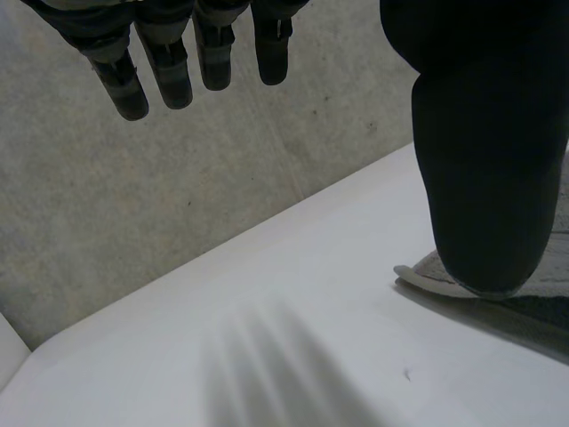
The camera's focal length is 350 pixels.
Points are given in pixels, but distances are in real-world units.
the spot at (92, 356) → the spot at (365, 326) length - 37.0 centimeters
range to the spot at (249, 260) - 52.2 centimeters
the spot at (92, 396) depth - 35.1 centimeters
